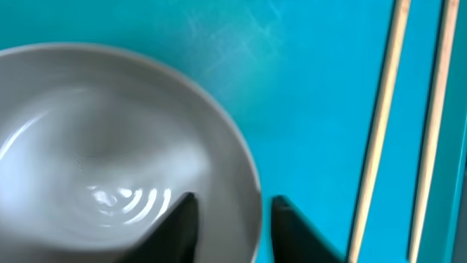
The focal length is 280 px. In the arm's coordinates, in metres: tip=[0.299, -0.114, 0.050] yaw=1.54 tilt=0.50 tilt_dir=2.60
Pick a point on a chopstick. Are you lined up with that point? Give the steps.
Chopstick: pixel (431, 140)
Spot straight below the gripper: (213, 178)
Error right in the image ≈ 0.148 m
Error up in the image ≈ 0.012 m
Image right, in the arm's axes = (cos(yaw), sin(yaw)) = (cos(1.54), sin(1.54)) = (0.031, 1.000)
Image up, in the arm's axes = (-sin(yaw), cos(yaw)) = (-1.000, 0.031)
Move = error right * image right + error up * image up = 0.148 * (0.031, 1.000) + 0.012 * (-1.000, 0.031) = (-0.007, 0.148) m
New position = tip + move = (0.299, -0.114) + (-0.007, 0.148) = (0.292, 0.034) m
Distance to move = sqrt((-0.007)^2 + 0.148^2) = 0.148 m
Lined up (within 0.02 m)? 0.148 >= 0.02, so no
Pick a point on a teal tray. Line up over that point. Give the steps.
Teal tray: pixel (275, 38)
Spot straight below the gripper: (213, 178)
Error right in the image ≈ 0.038 m
Error up in the image ≈ 0.070 m
Image right, in the arm's axes = (cos(yaw), sin(yaw)) = (cos(1.54), sin(1.54)) = (0.031, 1.000)
Image up, in the arm's axes = (-sin(yaw), cos(yaw)) = (-1.000, 0.031)
Move = error right * image right + error up * image up = 0.038 * (0.031, 1.000) + 0.070 * (-1.000, 0.031) = (-0.069, 0.040) m
New position = tip + move = (0.299, -0.114) + (-0.069, 0.040) = (0.230, -0.074) m
Distance to move = sqrt((-0.069)^2 + 0.040^2) = 0.080 m
Lined up to begin with (within 0.02 m)? 0.080 >= 0.02, so no
